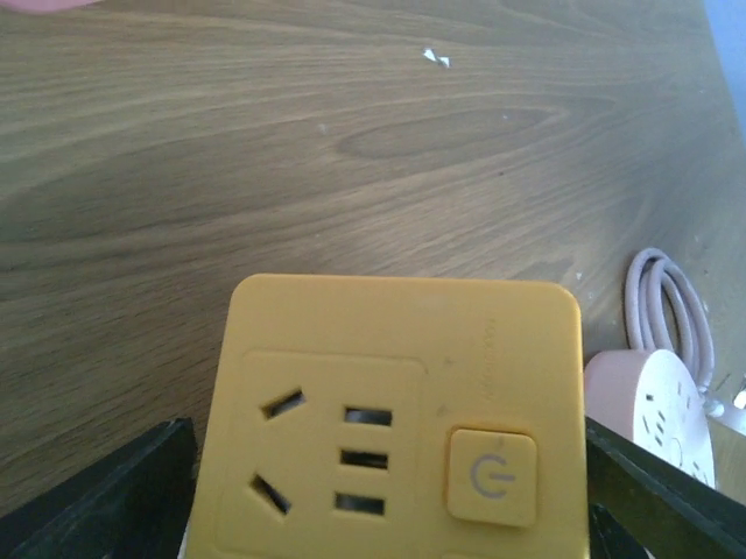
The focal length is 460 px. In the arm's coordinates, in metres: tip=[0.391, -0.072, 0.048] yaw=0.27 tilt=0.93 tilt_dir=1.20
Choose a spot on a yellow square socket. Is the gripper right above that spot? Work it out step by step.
Yellow square socket: pixel (396, 396)
Spot straight below the gripper: (374, 448)
Gap right in the image ~ -0.014 m (as if seen from straight overhead; perspective puts the point's pixel right of the landing spot)
Gap up in the image ~ 0.010 m
Image right, in the arm's axes = (cos(yaw), sin(yaw)) = (cos(0.27), sin(0.27)) = (0.964, 0.267)
Image up, in the arm's axes = (-sin(yaw), cos(yaw)) = (-0.267, 0.964)
Move = gap right * image right + gap up * image up = -0.014 * (0.964, 0.267) + 0.010 * (-0.267, 0.964) = (-0.016, 0.006) m
Target = tip + move = (0.391, -0.072) + (-0.016, 0.006) = (0.375, -0.066) m
Distance to move = sqrt((-0.016)**2 + 0.006**2) = 0.017 m
Lined up (within 0.02 m)? 0.017 < 0.02, so yes
